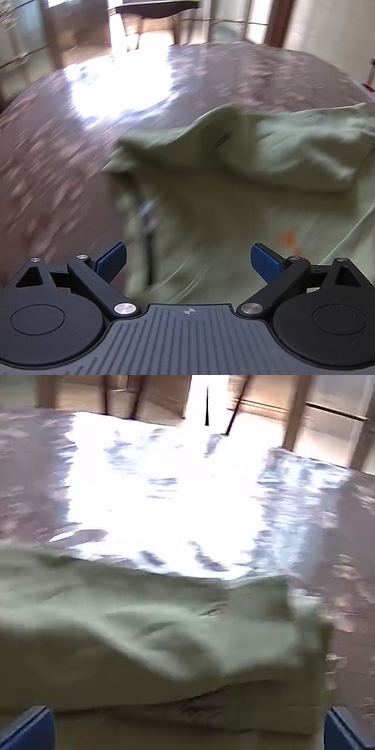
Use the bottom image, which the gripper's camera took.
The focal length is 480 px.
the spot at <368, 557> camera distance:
17.7 in
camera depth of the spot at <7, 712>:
9.3 in
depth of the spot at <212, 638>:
10.3 in
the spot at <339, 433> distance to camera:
89.5 in
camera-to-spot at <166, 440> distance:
25.0 in
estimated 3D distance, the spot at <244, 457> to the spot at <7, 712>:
18.6 in
